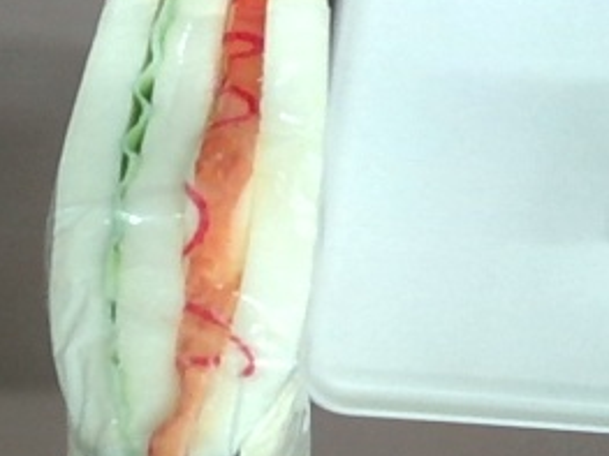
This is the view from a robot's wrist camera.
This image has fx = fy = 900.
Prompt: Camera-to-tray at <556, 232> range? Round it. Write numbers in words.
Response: Seventeen inches

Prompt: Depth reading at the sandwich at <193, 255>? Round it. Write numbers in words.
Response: Six inches

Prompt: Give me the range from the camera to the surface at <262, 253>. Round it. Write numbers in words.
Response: Six inches

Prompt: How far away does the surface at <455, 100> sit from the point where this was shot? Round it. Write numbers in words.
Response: Sixteen inches

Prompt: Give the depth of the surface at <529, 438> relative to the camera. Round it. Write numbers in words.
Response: Eighteen inches

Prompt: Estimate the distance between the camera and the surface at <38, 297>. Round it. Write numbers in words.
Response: Sixteen inches

